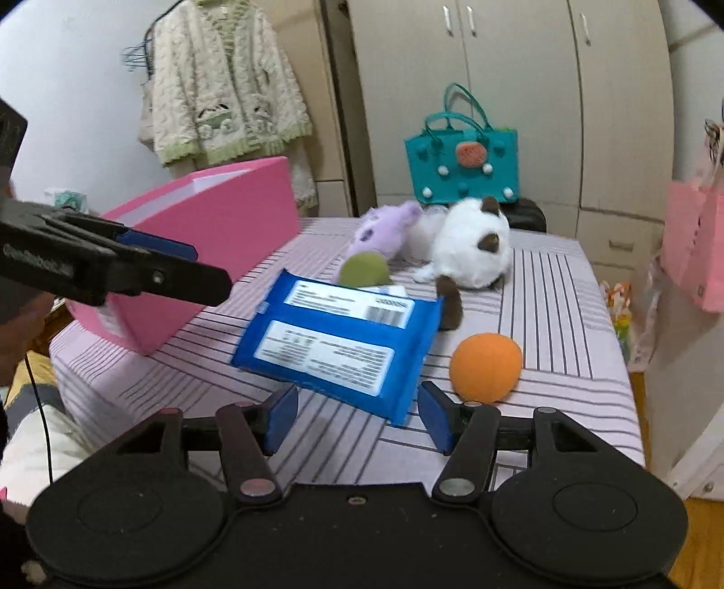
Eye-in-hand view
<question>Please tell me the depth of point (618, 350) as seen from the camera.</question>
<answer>It's roughly 197 millimetres from the lens.</answer>
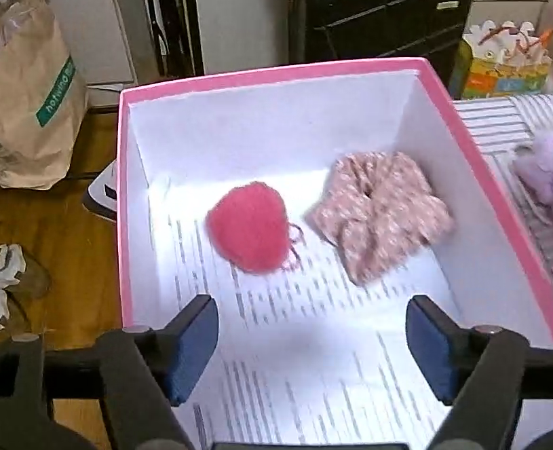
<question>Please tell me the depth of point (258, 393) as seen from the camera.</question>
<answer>It's roughly 306 millimetres from the lens.</answer>
